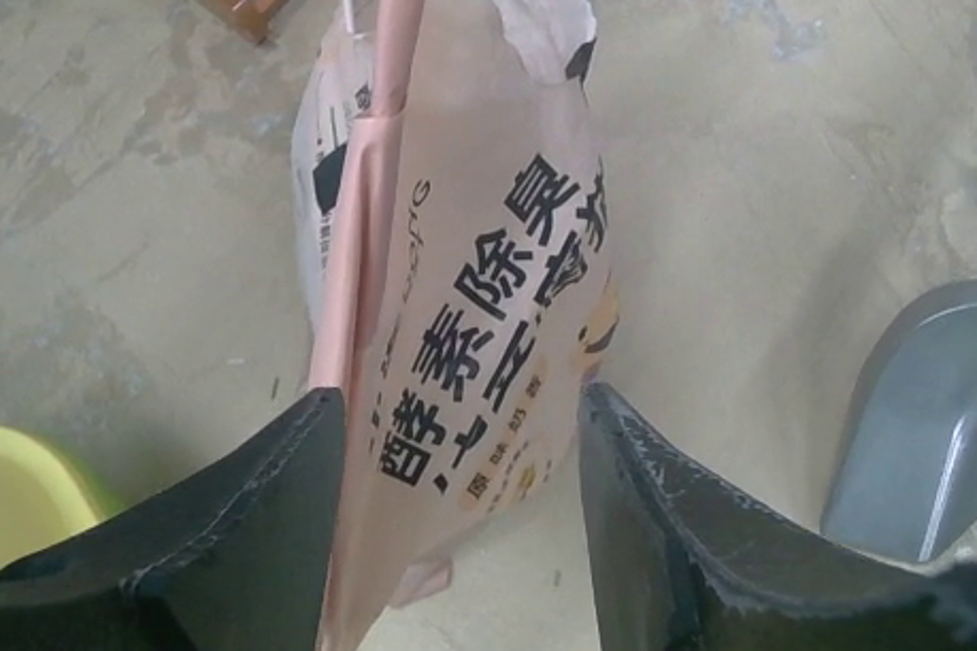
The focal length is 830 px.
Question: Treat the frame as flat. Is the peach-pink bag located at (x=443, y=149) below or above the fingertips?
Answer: Above.

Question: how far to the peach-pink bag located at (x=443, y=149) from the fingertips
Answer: Approximately 3.3 inches.

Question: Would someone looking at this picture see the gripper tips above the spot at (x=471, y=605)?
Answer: Yes.

